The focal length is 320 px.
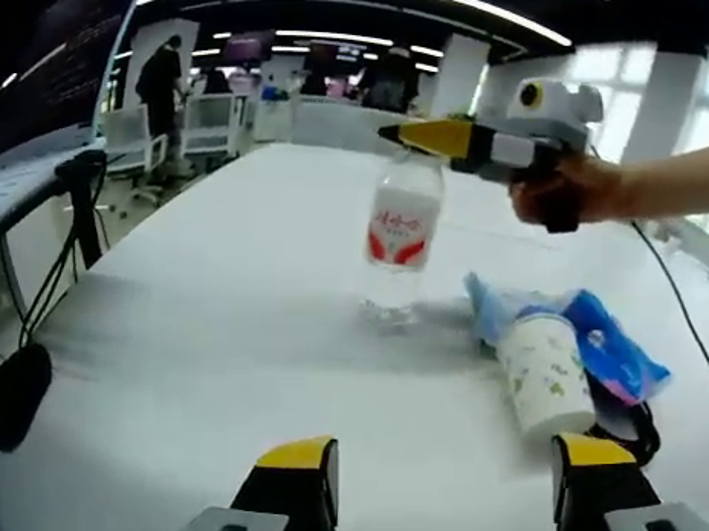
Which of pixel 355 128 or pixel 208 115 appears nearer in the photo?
pixel 355 128

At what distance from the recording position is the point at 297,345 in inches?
10.05

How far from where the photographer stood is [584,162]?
0.712ft

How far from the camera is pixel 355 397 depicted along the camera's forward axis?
0.215 metres

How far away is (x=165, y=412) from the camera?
7.10 inches

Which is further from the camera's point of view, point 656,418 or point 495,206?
point 495,206

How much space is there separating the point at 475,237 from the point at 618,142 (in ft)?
10.766

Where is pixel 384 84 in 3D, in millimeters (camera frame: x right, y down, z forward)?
(161, -1521, 2425)

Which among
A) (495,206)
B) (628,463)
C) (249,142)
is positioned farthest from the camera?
(249,142)

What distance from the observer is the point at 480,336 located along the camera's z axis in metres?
0.267

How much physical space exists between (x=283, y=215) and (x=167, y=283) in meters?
0.220

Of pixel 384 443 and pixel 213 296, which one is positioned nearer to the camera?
pixel 384 443

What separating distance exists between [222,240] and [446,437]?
348 millimetres

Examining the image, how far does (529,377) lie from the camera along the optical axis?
0.599 ft

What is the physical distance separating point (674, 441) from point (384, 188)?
0.363 metres

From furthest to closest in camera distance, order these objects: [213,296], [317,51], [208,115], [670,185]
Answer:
[317,51] → [208,115] → [213,296] → [670,185]

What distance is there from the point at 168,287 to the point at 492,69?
6.702m

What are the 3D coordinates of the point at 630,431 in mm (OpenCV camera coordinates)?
(235, 145, 179)

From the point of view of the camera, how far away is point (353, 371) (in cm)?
23.8

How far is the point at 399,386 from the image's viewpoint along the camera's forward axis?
22.7 centimetres

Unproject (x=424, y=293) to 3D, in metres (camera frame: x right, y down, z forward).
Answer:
(0.075, 0.031, 0.345)

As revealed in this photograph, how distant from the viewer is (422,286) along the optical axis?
1.171ft

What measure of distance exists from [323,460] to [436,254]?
382 mm
